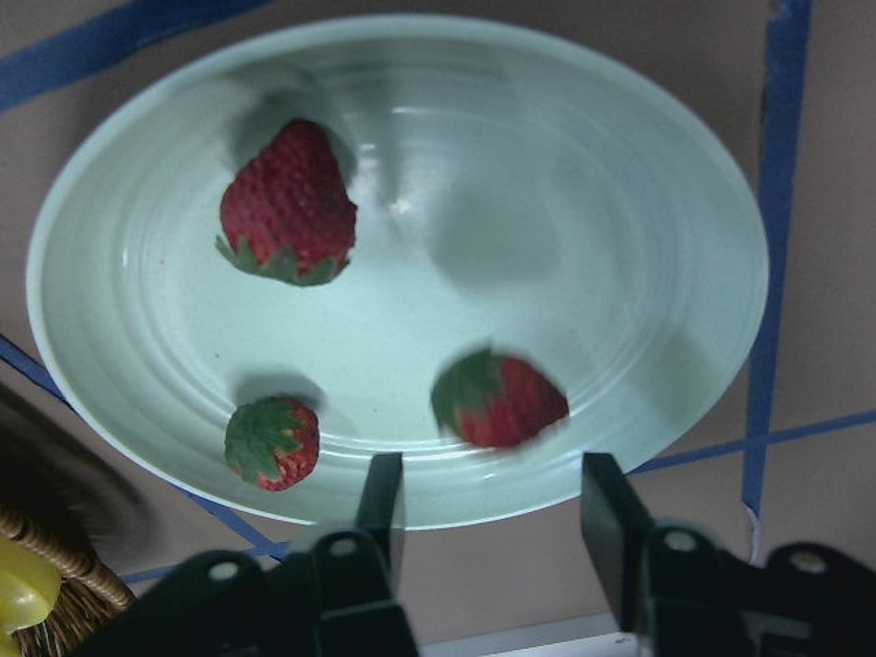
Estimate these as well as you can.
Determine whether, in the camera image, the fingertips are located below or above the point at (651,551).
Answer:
Above.
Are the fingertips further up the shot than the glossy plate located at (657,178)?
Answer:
No.
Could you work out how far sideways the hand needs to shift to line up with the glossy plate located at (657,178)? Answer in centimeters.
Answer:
3.9 cm right.
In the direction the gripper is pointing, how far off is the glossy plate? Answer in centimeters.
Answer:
Around 1.1 cm.
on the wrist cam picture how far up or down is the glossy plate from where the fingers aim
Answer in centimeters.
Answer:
7.4 cm up.
